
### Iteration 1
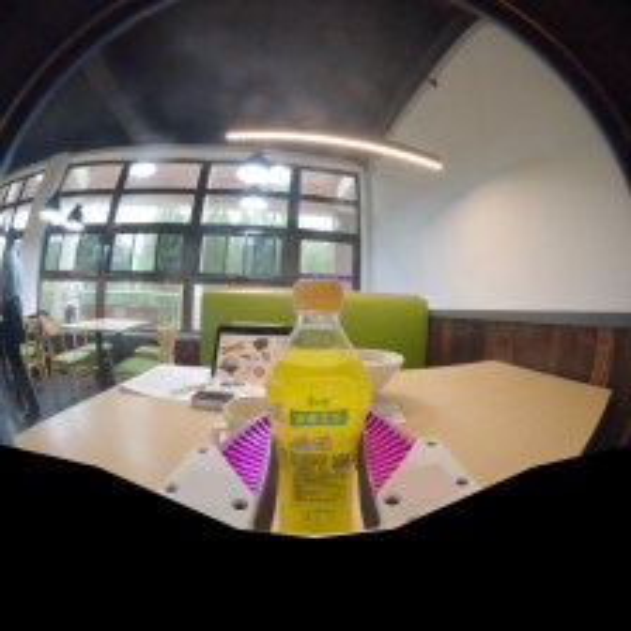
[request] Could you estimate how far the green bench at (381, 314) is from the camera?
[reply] 1.37 meters
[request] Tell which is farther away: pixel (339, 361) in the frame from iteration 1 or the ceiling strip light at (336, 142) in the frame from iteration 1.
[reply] The ceiling strip light at (336, 142) in the frame from iteration 1
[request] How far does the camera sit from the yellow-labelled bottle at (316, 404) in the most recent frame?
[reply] 0.11 meters

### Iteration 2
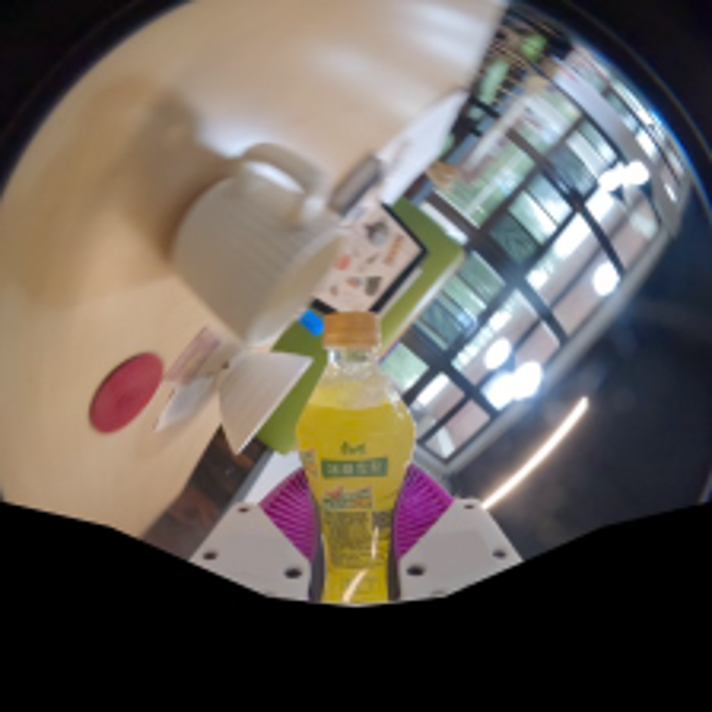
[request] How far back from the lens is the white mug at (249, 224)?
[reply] 0.11 meters
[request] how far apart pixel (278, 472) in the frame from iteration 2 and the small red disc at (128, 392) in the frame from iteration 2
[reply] 1.59 meters
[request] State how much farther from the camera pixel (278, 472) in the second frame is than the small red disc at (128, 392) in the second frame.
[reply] 1.39 meters
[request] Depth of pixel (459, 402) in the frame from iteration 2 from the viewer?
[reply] 3.12 meters
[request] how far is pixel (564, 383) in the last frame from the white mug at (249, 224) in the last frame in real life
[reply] 3.51 meters
